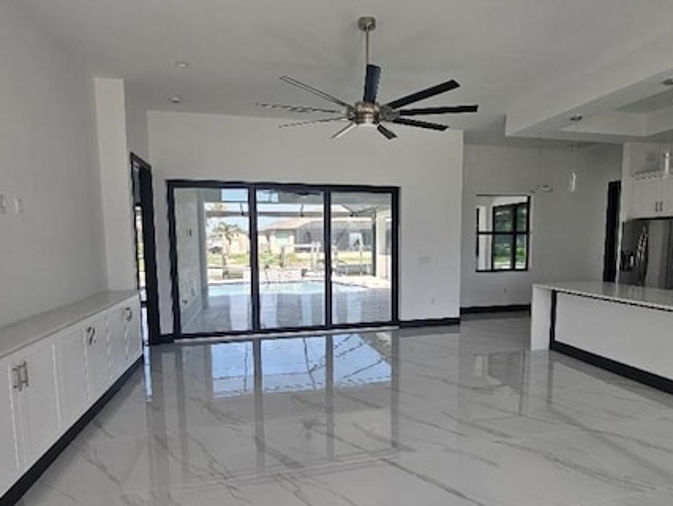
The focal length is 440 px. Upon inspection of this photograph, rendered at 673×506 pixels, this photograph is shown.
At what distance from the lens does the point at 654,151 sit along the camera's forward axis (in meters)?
6.49

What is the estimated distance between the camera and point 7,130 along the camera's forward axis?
10.3ft

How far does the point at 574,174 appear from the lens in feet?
17.3

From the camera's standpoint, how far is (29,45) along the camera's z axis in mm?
3587

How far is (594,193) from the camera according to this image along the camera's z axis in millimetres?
8529

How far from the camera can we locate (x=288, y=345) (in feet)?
19.7

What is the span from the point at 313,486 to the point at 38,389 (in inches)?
66.5

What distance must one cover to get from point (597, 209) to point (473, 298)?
3.10 m

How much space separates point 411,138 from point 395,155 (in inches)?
14.9

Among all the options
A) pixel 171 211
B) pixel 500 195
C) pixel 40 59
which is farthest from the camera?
pixel 500 195

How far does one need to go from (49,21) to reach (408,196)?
479 cm

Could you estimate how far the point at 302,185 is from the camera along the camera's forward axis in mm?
6675

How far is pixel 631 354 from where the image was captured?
4.27 meters

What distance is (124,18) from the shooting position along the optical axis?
12.1 ft

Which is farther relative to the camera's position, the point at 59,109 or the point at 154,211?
the point at 154,211

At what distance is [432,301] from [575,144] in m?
4.08

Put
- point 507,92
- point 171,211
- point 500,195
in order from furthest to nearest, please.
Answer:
point 500,195
point 171,211
point 507,92

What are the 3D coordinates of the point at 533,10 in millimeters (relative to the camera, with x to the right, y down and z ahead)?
(1511, -1831, 3396)

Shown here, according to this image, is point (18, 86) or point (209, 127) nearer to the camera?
point (18, 86)

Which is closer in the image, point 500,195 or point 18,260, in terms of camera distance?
point 18,260

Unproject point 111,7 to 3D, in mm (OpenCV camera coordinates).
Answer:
(-1652, -1804, 3532)

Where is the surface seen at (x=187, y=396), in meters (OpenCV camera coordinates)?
(-1.37, 1.34, 4.08)

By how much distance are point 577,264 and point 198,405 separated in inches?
307
